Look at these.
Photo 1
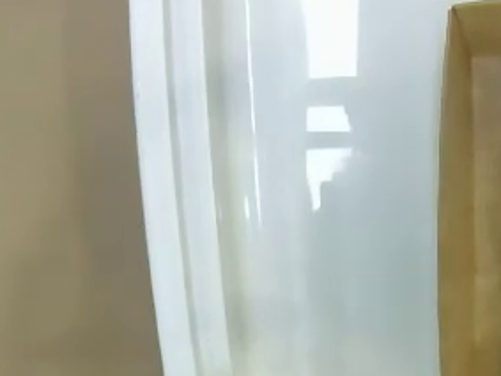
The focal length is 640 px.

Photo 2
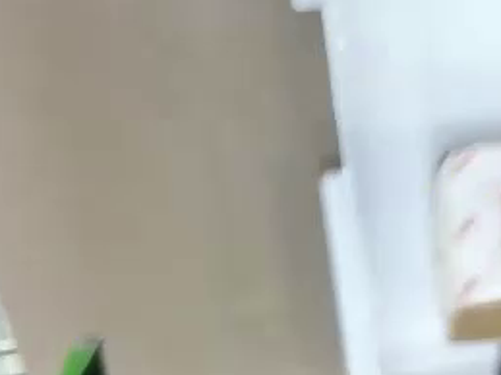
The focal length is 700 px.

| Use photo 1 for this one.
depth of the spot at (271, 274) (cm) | 18 |
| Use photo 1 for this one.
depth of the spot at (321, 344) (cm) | 19 |
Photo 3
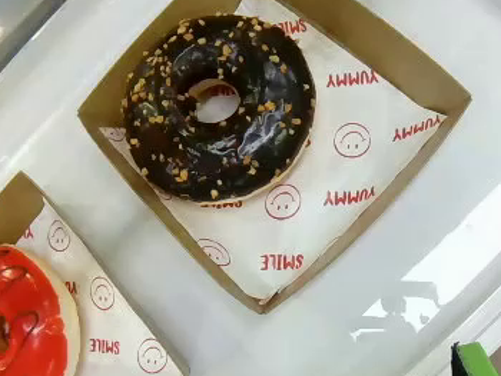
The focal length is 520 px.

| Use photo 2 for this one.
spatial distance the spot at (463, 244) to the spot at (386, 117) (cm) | 9 |
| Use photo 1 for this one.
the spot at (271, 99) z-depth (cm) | 18 |
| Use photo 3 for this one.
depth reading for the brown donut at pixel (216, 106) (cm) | 25 |
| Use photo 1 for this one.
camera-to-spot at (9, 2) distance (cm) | 20 |
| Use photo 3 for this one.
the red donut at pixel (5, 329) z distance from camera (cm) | 26 |
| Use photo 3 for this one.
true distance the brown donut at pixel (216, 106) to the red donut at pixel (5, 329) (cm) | 17 |
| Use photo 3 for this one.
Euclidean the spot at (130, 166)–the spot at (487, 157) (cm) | 17 |
